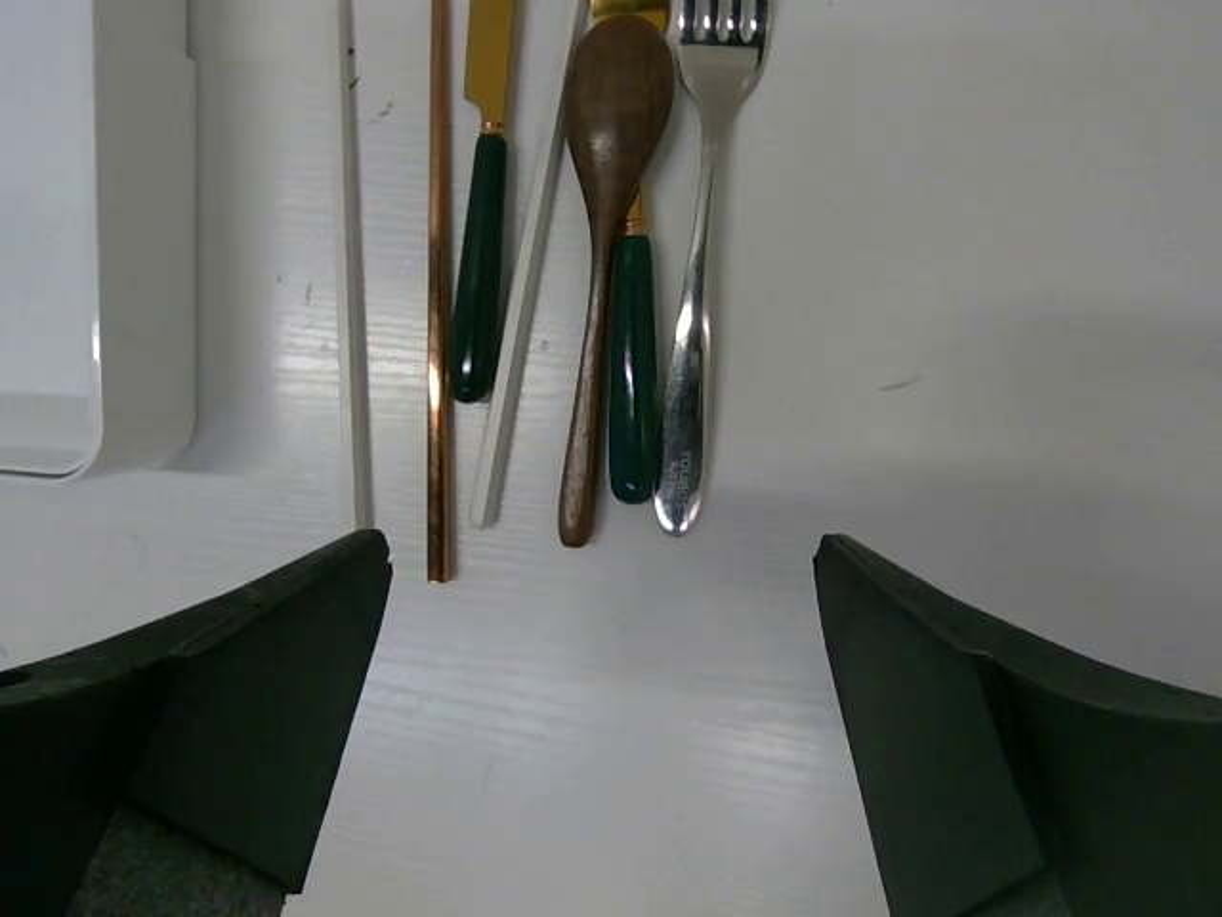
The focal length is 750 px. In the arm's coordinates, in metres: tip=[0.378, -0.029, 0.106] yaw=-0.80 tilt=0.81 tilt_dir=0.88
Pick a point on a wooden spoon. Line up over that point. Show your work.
Wooden spoon: at (621, 71)
Where the gripper would land: (641, 496)
Gap right in the picture ≈ -0.005 m
Gap up in the picture ≈ 0.123 m
Picture right, in the arm's axes = (cos(yaw), sin(yaw)) = (cos(-0.80), sin(-0.80)) = (0.697, -0.717)
Picture up, in the arm's axes = (-sin(yaw), cos(yaw)) = (0.717, 0.697)
Move = gap right × picture right + gap up × picture up = -0.005 × (0.697, -0.717) + 0.123 × (0.717, 0.697) = (0.085, 0.089) m
New position = tip + move = (0.378, -0.029) + (0.085, 0.089) = (0.463, 0.060) m
Length of the move = √(0.085² + 0.089²) = 0.123 m
Lined up already (within 0.02 m)? 0.123 ≥ 0.02, so no
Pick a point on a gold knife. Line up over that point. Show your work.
Gold knife: at (489, 33)
Where the gripper would land: (641, 496)
Gap right in the picture ≈ -0.047 m
Gap up in the picture ≈ 0.141 m
Picture right, in the arm's axes = (cos(yaw), sin(yaw)) = (cos(-0.80), sin(-0.80)) = (0.697, -0.717)
Picture up, in the arm's axes = (-sin(yaw), cos(yaw)) = (0.717, 0.697)
Move = gap right × picture right + gap up × picture up = -0.047 × (0.697, -0.717) + 0.141 × (0.717, 0.697) = (0.068, 0.132) m
New position = tip + move = (0.378, -0.029) + (0.068, 0.132) = (0.446, 0.103) m
Length of the move = √(0.068² + 0.132²) = 0.148 m
Lined up already (within 0.02 m)? 0.148 ≥ 0.02, so no
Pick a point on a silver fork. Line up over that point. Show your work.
Silver fork: at (722, 46)
Where the gripper would land: (641, 496)
Gap right in the picture ≈ 0.023 m
Gap up in the picture ≈ 0.135 m
Picture right, in the arm's axes = (cos(yaw), sin(yaw)) = (cos(-0.80), sin(-0.80)) = (0.697, -0.717)
Picture up, in the arm's axes = (-sin(yaw), cos(yaw)) = (0.717, 0.697)
Move = gap right × picture right + gap up × picture up = 0.023 × (0.697, -0.717) + 0.135 × (0.717, 0.697) = (0.113, 0.078) m
New position = tip + move = (0.378, -0.029) + (0.113, 0.078) = (0.491, 0.049) m
Length of the move = √(0.113² + 0.078²) = 0.137 m
Lined up already (within 0.02 m)? 0.137 ≥ 0.02, so no
